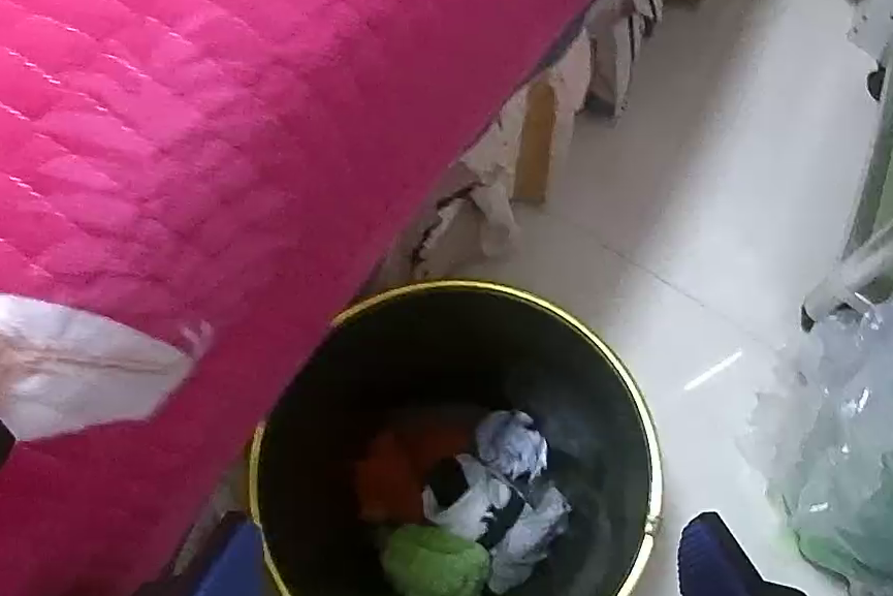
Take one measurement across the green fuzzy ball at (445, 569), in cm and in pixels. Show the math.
Actual size ≈ 9.3 cm
Edge pixels: (379, 555), (486, 579)
Apparent size = sqrt((486 - 379)^2 + (579 - 555)^2) = 110 px
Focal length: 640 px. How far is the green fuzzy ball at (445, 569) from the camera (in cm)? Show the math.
Depth = focal length * actual size / apparent size = 640 * 9.3 / 110 = 54.1 cm
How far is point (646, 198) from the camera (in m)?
0.68
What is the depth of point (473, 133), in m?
0.40
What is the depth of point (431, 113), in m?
0.29
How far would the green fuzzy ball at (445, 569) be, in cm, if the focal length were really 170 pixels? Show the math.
Depth = focal length * actual size / apparent size = 170 * 9.3 / 110 = 14.4 cm
